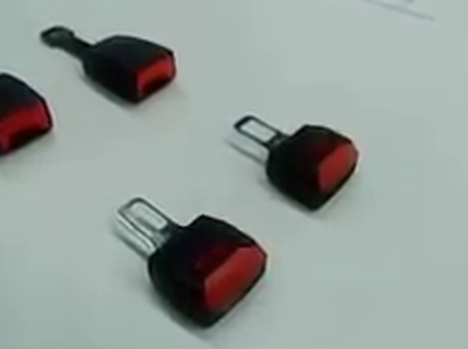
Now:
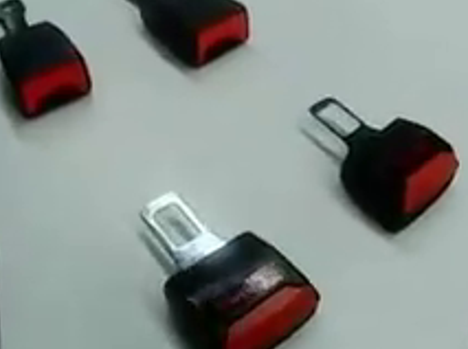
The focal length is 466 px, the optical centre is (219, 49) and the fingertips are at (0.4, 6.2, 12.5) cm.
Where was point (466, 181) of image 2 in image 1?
[367, 168]
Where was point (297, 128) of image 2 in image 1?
[225, 142]
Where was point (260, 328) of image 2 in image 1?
[230, 278]
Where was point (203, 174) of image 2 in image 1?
[156, 182]
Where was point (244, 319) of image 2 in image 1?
[217, 272]
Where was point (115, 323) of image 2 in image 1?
[102, 302]
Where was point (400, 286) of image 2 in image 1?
[327, 246]
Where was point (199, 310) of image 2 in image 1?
[180, 272]
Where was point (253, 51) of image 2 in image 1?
[179, 90]
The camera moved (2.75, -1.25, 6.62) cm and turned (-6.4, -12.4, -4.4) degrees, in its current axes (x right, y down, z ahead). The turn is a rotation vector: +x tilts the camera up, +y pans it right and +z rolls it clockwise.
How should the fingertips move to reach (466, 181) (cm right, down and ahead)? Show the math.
Match in image 1: (367, 168)
Lens distortion: too large to triangulate
Depth by eye ~ 22.5 cm
Right of the camera ~ 13.8 cm
Down from the camera ~ 7.3 cm
From the fingertips = (right, down, depth) - fingertips = (13.8, 7.3, 22.5) - (0.4, 6.2, 12.5) = (13.4, 1.1, 10.0) cm
Is that point where the fingertips would close? no
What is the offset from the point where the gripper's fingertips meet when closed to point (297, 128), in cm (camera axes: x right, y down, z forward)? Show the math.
Match in image 1: (225, 142)
Lens distortion: small
Without the rotation = (225, 142) rotated by (6.4, 12.4, 4.4) degrees = (322, 94)
Parallax in y = 94 - 128 = -34 px
Pixels from centre = 94 - 49 = 45 px
Depth = (focal length * move down - pixels from centre * move ahead) / parallax = (466 * (-1.25) - 45 * 6.62) / (-34) = (-582.5 - 297.9) / (-34) = -880.4 / (-34) = 25.9 cm
Right of the camera ~ 4.5 cm
Down from the camera ~ 4.5 cm
From the fingertips = (right, down, depth) - fingertips = (4.5, 4.5, 25.9) - (0.4, 6.2, 12.5) = (4.1, -1.7, 13.4) cm
Is that point where the fingertips would close? no
